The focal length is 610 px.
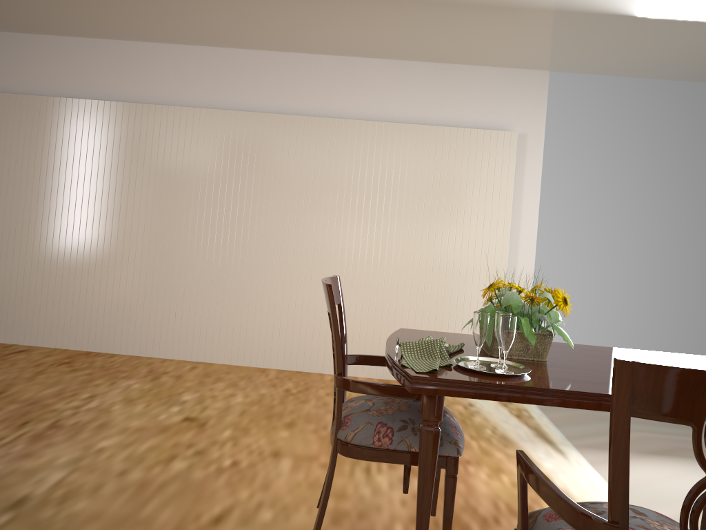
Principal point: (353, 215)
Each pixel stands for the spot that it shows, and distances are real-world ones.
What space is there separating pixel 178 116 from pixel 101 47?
871mm

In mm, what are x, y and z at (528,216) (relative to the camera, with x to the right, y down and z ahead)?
(1343, 1, 4665)

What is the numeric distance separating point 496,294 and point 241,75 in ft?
11.5

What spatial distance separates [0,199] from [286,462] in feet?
11.1

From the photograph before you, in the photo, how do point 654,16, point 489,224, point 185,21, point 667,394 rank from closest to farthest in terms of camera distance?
point 667,394 → point 654,16 → point 185,21 → point 489,224

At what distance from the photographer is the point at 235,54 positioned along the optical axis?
4.80 m

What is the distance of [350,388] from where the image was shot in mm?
1661

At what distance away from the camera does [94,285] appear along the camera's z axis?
15.5ft

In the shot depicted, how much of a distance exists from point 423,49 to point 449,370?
3.29 meters

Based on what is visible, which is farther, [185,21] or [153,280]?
[153,280]

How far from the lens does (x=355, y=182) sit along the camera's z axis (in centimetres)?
466

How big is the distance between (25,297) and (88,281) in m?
0.51

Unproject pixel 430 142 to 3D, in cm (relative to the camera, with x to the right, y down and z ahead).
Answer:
(59, -56, 464)

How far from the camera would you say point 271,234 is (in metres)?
4.68

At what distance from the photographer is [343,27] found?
409 cm

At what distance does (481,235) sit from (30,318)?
3.54 meters

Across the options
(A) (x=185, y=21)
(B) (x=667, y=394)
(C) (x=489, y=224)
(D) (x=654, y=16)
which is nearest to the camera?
(B) (x=667, y=394)

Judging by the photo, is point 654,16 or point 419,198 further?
point 419,198

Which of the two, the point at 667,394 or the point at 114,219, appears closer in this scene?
the point at 667,394

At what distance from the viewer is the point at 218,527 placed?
7.17 feet

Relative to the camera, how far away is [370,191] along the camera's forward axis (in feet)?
15.3

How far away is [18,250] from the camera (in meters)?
4.76

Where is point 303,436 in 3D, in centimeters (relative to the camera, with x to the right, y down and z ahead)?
(-26, 116, 321)
